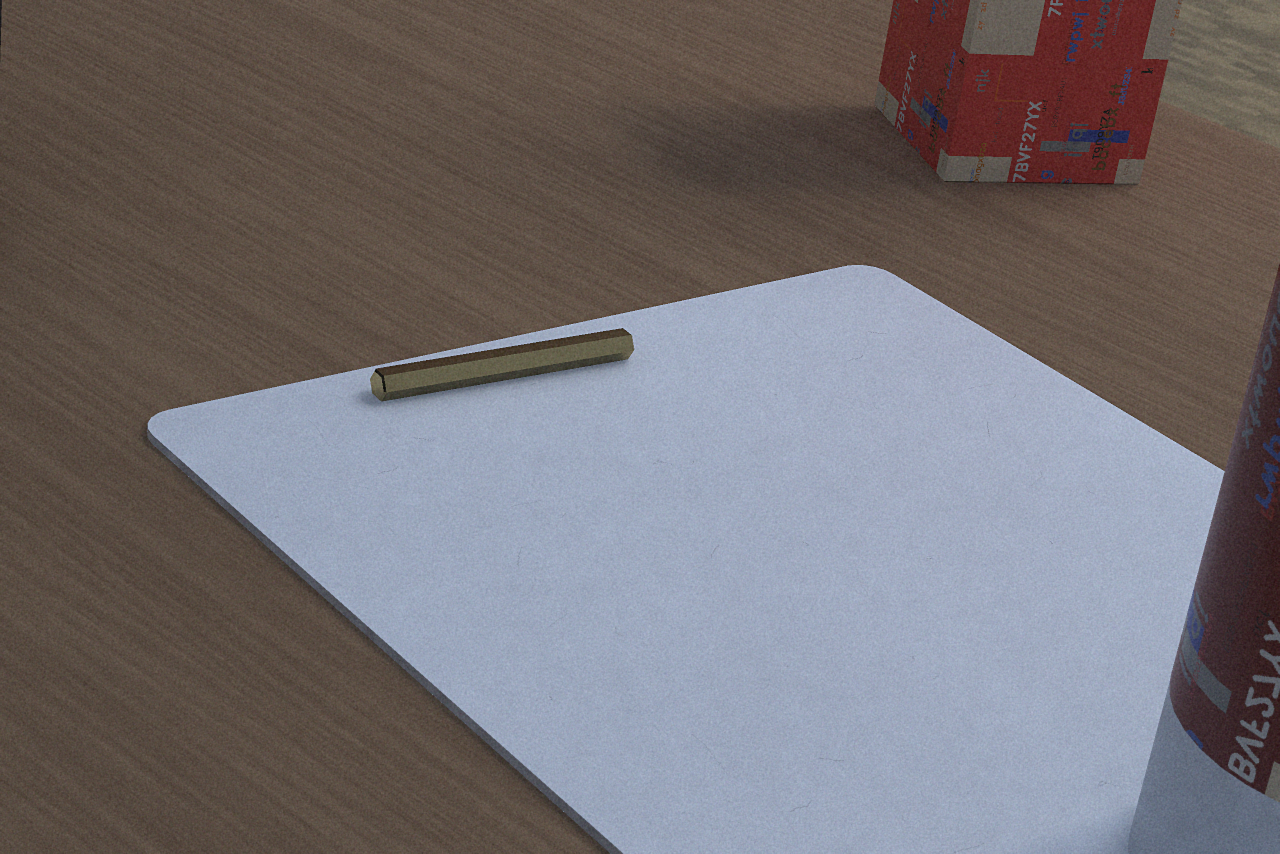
[INFO] 3D dist the point at (1240, 574) to the point at (1262, 798): 4.4 cm
[INFO] 3D dist the point at (1143, 344) to the point at (899, 83): 17.0 cm
[INFO] 3D dist the point at (1187, 20) to the point at (892, 194): 334.6 cm
[INFO] closer one (the point at (1143, 344), the point at (1262, 798)): the point at (1262, 798)
[INFO] the point at (892, 194) camera range: 89.9 cm
[INFO] the point at (1187, 20) observed depth: 411.9 cm
